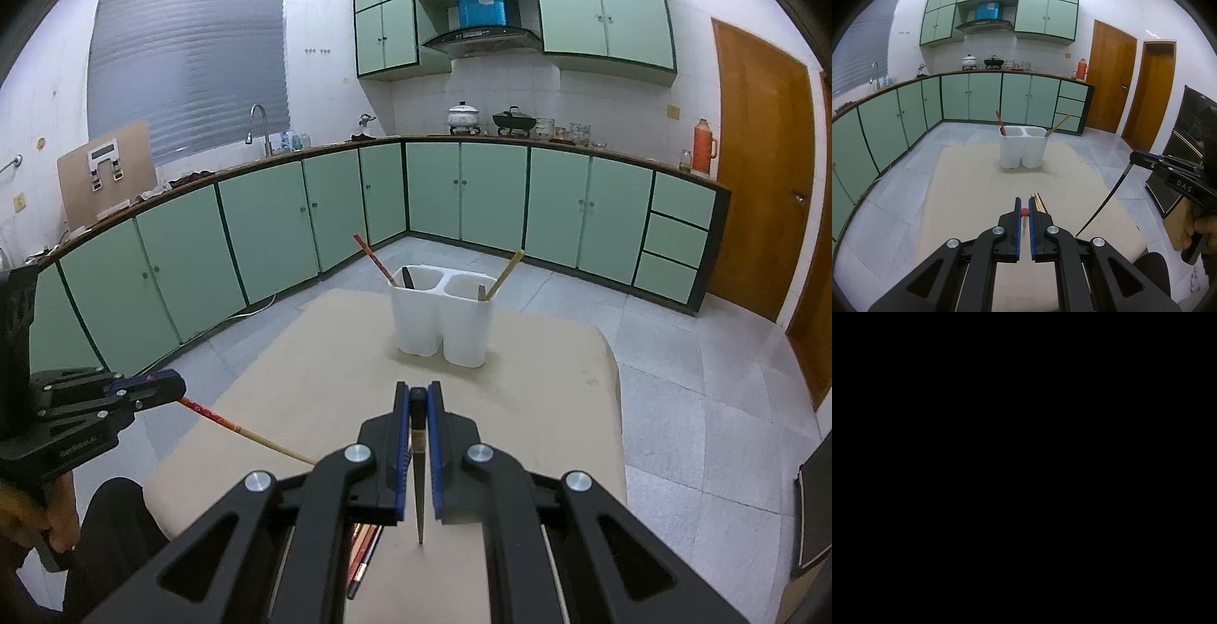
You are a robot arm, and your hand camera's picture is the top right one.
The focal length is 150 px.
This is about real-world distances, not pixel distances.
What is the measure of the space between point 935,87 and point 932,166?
4.002ft

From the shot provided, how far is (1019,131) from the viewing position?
0.460 metres

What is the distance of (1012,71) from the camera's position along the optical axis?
5.195 ft

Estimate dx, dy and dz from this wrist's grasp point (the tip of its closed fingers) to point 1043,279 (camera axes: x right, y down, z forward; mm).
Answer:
(37, 191, 89)

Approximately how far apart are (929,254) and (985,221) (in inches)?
6.26

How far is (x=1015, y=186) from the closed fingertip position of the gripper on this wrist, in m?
0.293

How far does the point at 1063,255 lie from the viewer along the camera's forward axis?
0.200ft

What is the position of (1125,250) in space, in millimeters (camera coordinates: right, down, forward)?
(262, 225, 263)

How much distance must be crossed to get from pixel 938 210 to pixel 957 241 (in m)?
0.314

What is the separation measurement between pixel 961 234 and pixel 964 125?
1955 millimetres

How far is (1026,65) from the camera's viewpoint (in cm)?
160.3

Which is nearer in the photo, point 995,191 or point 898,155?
point 995,191

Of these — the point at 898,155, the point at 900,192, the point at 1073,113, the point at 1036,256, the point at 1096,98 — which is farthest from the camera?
the point at 1096,98

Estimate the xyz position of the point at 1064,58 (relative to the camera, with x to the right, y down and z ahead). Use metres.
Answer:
(0.626, -1.637, 1.812)

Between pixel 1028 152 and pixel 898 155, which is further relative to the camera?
pixel 898 155

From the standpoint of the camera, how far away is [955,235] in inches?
10.78

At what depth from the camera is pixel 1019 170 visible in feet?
1.584

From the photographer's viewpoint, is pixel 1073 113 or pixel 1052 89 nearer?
pixel 1052 89

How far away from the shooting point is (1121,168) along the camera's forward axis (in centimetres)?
148.9

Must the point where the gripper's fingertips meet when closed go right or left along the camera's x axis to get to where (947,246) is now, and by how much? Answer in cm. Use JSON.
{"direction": "left", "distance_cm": 4.2}

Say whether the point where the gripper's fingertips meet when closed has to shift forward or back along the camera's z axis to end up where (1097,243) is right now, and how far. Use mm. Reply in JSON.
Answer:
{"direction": "back", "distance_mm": 64}

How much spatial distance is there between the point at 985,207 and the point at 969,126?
6.116ft

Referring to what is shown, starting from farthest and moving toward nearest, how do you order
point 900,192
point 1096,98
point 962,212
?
1. point 1096,98
2. point 900,192
3. point 962,212

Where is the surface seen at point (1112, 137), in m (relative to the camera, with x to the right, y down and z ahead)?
(1.583, -0.473, 2.280)

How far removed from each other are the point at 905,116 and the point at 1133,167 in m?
2.765

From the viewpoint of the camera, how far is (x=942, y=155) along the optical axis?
1.624 feet

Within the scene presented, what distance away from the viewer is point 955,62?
6.242 feet
